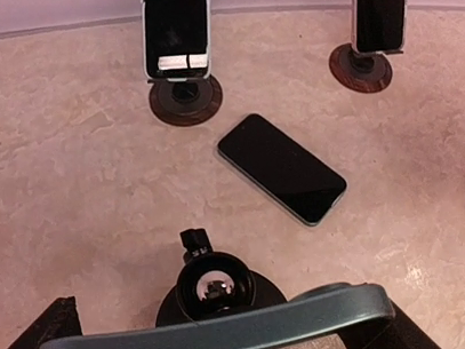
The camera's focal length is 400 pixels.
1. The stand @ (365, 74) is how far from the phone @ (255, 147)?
7.7 in
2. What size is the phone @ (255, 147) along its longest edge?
5.6 in
